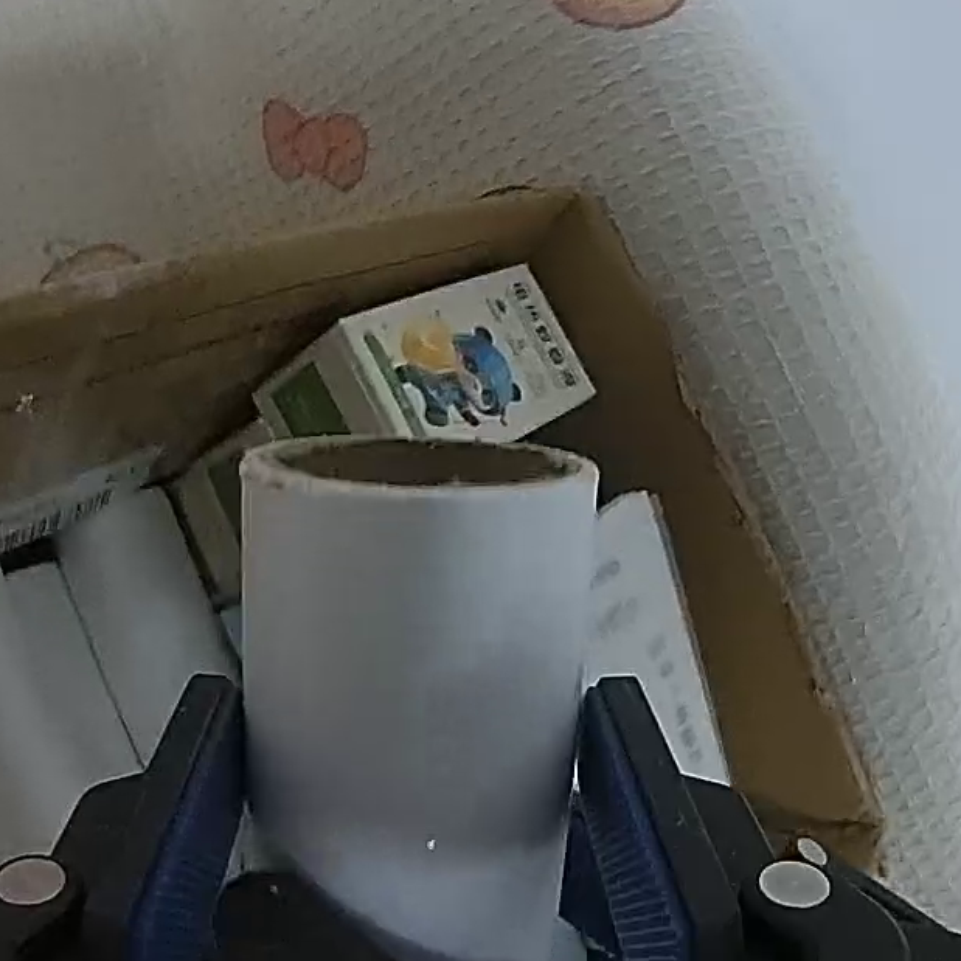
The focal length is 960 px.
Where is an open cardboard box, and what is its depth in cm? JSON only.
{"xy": [733, 509], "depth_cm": 28.5}
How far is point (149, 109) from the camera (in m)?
0.394
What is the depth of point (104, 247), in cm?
38.3
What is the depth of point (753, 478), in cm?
28.3
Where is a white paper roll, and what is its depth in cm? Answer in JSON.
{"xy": [413, 652], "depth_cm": 10.0}
